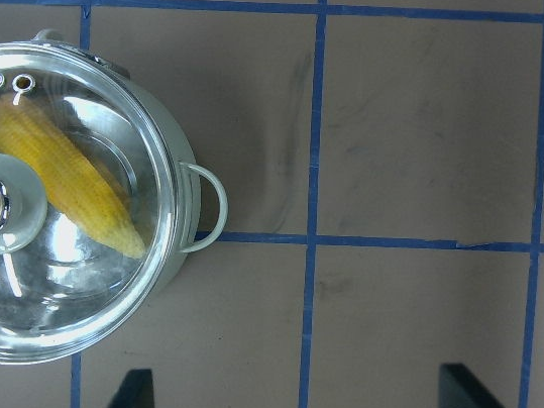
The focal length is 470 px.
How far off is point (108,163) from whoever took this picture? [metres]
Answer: 0.412m
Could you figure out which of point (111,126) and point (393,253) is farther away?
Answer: Point (393,253)
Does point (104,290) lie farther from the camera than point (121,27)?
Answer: No
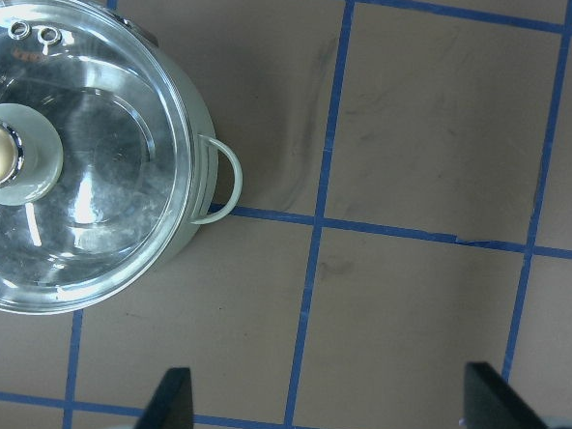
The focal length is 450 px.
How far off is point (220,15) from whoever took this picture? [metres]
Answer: 0.463m
